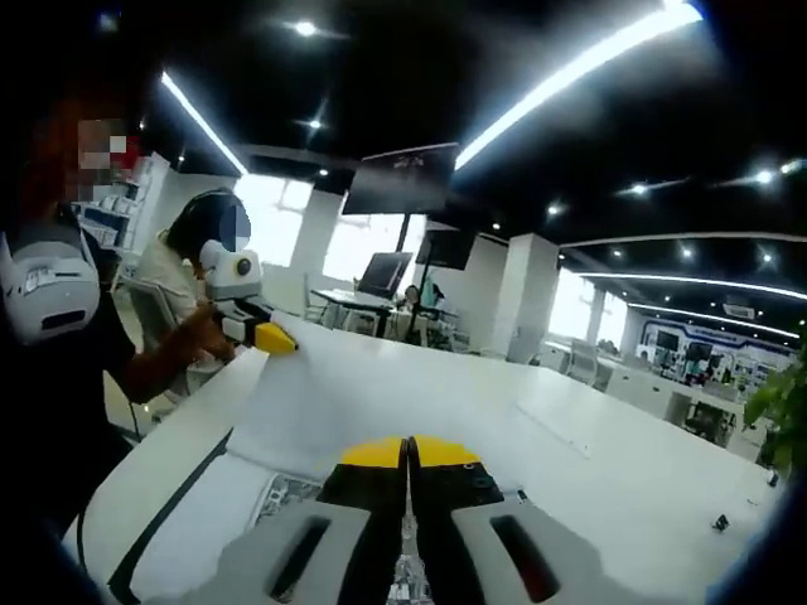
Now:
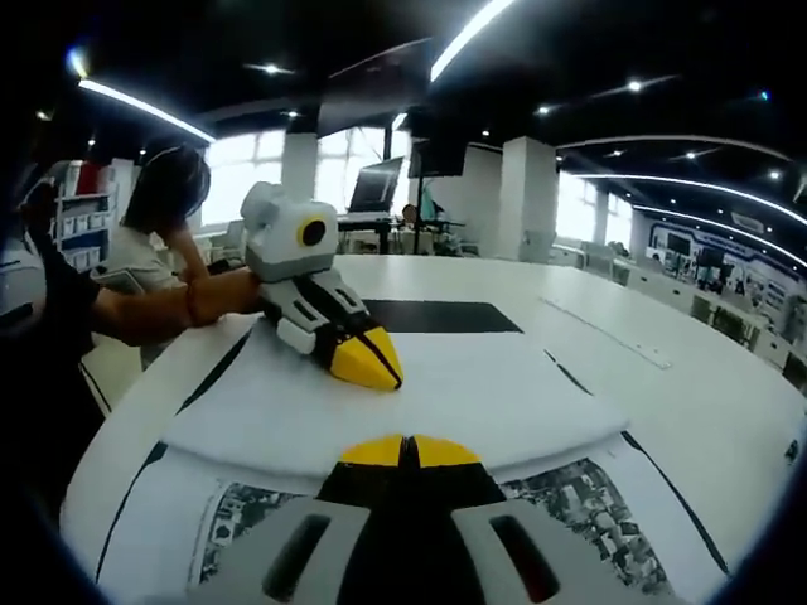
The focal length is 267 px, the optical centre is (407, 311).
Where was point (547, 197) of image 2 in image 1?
[545, 293]
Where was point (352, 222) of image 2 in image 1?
[357, 304]
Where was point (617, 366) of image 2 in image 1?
[539, 453]
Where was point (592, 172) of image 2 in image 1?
[591, 270]
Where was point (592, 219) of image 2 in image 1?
[586, 317]
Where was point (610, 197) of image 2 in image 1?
[607, 295]
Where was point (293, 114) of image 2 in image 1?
[323, 172]
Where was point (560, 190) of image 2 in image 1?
[558, 287]
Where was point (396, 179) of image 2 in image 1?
[404, 269]
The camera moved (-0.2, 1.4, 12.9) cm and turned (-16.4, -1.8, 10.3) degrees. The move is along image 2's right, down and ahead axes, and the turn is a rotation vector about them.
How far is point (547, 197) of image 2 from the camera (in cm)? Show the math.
Match in image 1: (545, 293)
Lens distortion: too large to triangulate
Depth by eye ≈ 390.3 cm
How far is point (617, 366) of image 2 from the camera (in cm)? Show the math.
Match in image 1: (539, 453)
Lens distortion: too large to triangulate
Depth by eye ≈ 22.5 cm
